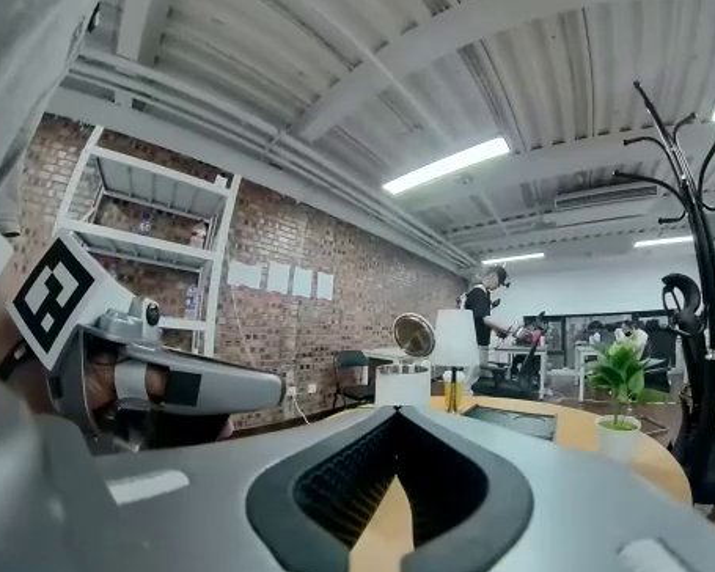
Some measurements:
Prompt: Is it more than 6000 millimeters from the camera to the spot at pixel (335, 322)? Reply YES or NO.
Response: NO.

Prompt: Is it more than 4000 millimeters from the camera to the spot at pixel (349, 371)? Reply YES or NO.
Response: NO.

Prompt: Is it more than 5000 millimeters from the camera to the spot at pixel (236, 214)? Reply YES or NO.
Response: NO.

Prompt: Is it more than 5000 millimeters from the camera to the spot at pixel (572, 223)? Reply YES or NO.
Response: NO.

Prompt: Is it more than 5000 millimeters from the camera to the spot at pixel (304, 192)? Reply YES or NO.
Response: NO.

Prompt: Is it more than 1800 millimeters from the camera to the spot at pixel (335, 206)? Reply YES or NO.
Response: YES.

